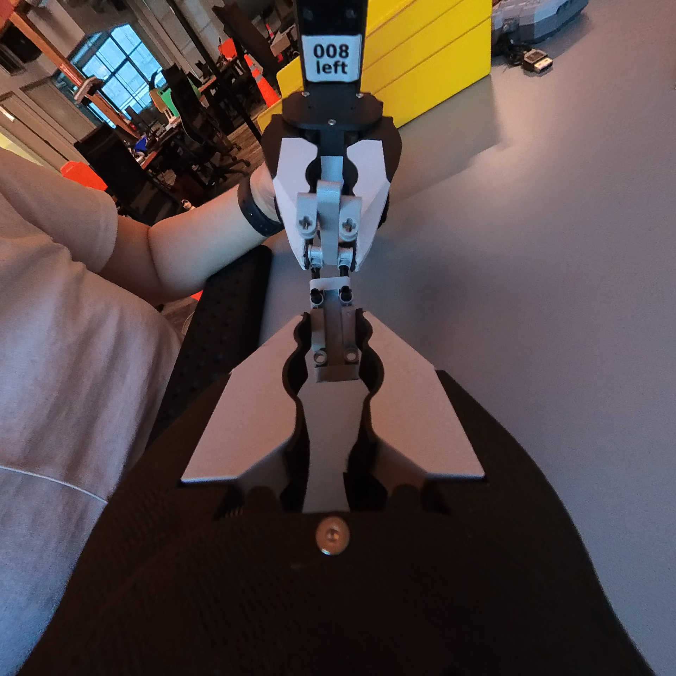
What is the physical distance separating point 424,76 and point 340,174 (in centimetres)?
23.7

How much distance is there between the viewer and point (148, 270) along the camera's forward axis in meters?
0.38

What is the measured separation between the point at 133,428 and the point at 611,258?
35.7 cm

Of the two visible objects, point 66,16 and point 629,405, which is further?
point 66,16

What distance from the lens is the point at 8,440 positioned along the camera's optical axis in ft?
0.57

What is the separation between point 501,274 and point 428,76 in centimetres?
30.2

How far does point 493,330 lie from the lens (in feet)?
0.56

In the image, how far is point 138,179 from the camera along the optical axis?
2120 millimetres

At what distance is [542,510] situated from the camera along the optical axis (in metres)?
0.06

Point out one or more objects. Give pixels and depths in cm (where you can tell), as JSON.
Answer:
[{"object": "cable plug", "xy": [536, 60]}, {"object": "black perforated strip", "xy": [219, 329], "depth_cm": 28.8}]

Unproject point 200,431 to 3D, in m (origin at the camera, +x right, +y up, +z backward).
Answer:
(-0.036, -0.024, -0.074)

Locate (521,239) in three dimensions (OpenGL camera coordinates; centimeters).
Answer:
(12.7, 6.8, -19.6)

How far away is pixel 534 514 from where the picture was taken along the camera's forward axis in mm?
57

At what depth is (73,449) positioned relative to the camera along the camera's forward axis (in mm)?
200

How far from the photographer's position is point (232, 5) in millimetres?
1567

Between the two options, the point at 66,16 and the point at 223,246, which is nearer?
the point at 223,246

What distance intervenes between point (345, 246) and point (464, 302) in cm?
9.4

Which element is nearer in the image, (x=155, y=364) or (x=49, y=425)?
(x=49, y=425)
